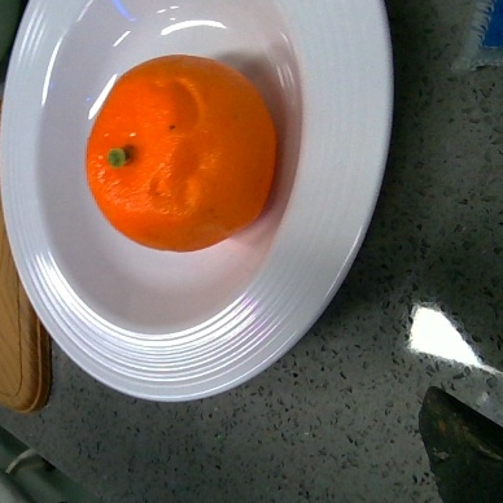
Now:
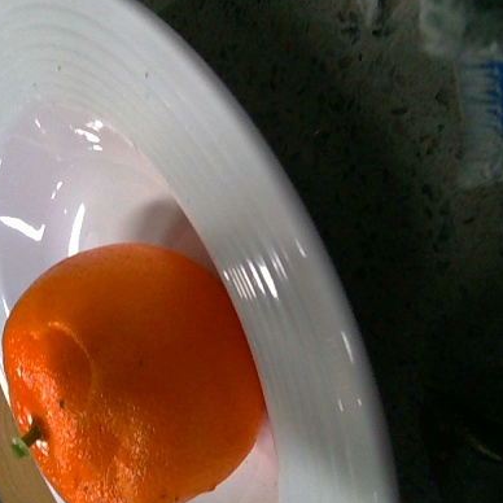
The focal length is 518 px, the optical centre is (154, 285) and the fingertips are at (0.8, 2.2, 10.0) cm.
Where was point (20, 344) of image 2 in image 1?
[139, 88]
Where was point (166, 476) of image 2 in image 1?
[220, 197]
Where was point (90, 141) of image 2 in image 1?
out of view
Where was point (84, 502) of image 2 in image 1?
[142, 208]
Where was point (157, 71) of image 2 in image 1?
out of view
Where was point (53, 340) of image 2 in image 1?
[177, 88]
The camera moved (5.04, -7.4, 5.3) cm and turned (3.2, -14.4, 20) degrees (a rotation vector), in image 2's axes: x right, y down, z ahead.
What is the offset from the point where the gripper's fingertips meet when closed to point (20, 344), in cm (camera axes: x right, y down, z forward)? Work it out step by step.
In image 1: (139, 88)
Lens distortion: small
Corrected for the turn = (139, 88) rotated by (-3.2, 14.4, -20) degrees = (206, 113)
Disparity in y = 113 - 344 = -231 px
Pixels from centre = 113 - 285 = -172 px
Depth = (focal length × move down - pixels from centre × move ahead) / disparity = (518 × (-7.4) - (-172) × 5.3) / (-231) = (-3833.2 - (-911.6)) / (-231) = -2921.6 / (-231) = 12.6 cm
Right of the camera = (x - centre x) × depth / focal length = (20 - 154) × 12.6 / 518 = -3.3 cm
Down from the camera = (y - centre y) × depth / focal length = (344 - 285) × 12.6 / 518 = 1.4 cm
From the fingertips = (right, down, depth) - fingertips = (-3.3, 1.4, 12.6) - (0.8, 2.2, 10.0) = (-4.1, -0.8, 2.6) cm
Is that point where the fingertips would close? no
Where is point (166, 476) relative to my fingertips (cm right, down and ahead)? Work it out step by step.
In image 1: (220, 197)
Lens distortion: small
Corrected for the turn = (220, 197) rotated by (-3.2, 14.4, -20) degrees = (324, 181)
Disparity in y = 181 - 476 = -295 px
Pixels from centre = 181 - 285 = -104 px
Depth = (focal length × move down - pixels from centre × move ahead) / disparity = (518 × (-7.4) - (-104) × 5.3) / (-295) = (-3833.2 - (-551.2)) / (-295) = -3282 / (-295) = 11.1 cm
Right of the camera = (x - centre x) × depth / focal length = (166 - 154) × 11.1 / 518 = 0.3 cm
Down from the camera = (y - centre y) × depth / focal length = (476 - 285) × 11.1 / 518 = 4.1 cm
From the fingertips = (right, down, depth) - fingertips = (0.3, 4.1, 11.1) - (0.8, 2.2, 10.0) = (-0.5, 1.9, 1.1) cm
Is that point where the fingertips would close? no
